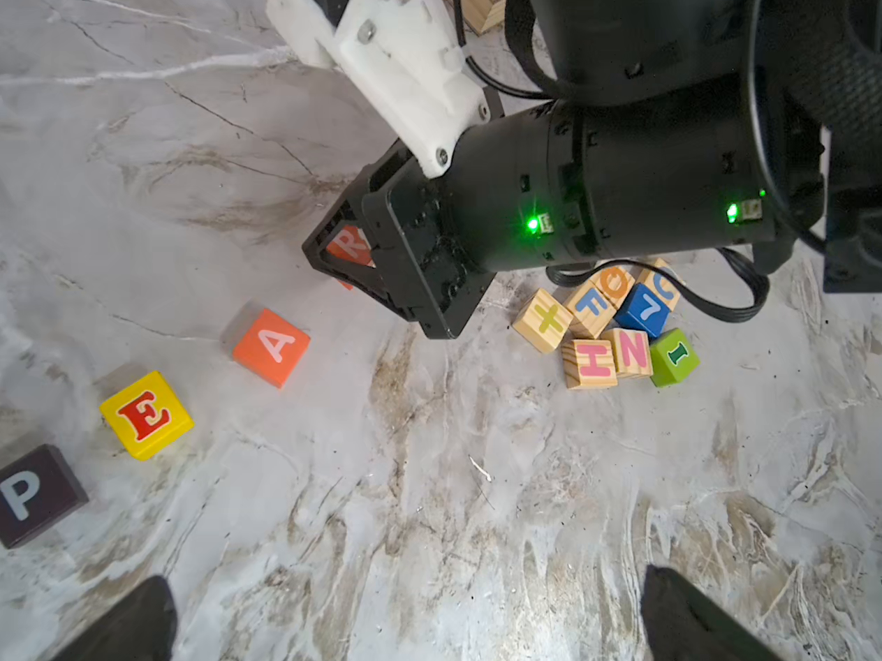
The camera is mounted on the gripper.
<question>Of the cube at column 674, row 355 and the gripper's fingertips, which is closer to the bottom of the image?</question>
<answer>the gripper's fingertips</answer>
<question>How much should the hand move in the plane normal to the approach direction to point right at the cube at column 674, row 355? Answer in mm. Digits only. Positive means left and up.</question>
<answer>(-184, -76)</answer>
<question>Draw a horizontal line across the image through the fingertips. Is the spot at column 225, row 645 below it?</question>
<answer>yes</answer>
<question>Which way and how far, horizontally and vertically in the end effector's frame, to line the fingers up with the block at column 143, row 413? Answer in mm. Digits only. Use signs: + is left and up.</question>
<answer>(+124, -43)</answer>
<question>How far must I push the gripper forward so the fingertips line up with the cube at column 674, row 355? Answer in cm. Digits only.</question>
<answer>22.4</answer>
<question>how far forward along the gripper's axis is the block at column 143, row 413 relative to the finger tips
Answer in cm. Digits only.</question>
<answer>11.6</answer>
